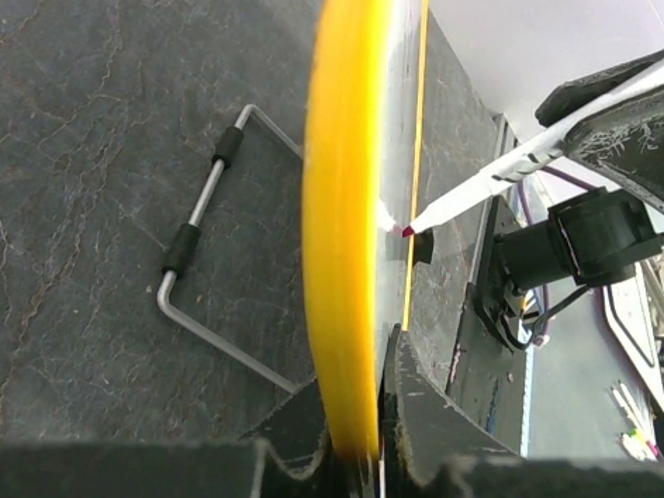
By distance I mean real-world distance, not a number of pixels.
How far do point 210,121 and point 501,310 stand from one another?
1.090 feet

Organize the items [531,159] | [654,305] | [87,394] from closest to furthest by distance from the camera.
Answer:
[531,159]
[87,394]
[654,305]

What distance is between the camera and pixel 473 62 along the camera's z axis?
744 mm

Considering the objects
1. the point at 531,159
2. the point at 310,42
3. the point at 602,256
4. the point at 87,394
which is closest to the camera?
the point at 531,159

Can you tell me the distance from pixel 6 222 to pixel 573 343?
66.6 cm

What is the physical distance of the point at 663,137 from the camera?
17.2 centimetres

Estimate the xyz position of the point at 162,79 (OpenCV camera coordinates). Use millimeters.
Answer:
(-87, -87, 295)

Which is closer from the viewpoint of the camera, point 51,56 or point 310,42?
point 51,56

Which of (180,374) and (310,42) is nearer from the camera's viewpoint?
(180,374)

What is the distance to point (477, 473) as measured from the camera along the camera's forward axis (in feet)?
0.099

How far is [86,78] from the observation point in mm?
259

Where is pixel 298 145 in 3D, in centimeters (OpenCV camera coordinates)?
(-2.1, -6.8, 36.9)

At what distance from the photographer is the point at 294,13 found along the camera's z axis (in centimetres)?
42.2

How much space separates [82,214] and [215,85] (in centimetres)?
12.6

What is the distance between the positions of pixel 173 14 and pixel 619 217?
38.1 centimetres

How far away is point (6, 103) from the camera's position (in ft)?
0.740

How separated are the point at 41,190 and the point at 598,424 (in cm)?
68.7

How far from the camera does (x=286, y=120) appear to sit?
36.7 centimetres

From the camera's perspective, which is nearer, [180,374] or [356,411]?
[356,411]

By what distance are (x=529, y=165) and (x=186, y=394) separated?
0.552 feet

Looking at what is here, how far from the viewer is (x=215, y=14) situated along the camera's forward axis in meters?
0.348

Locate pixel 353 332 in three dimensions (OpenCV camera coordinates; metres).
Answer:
(0.003, 0.010, 0.064)

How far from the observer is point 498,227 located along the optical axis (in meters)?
0.579
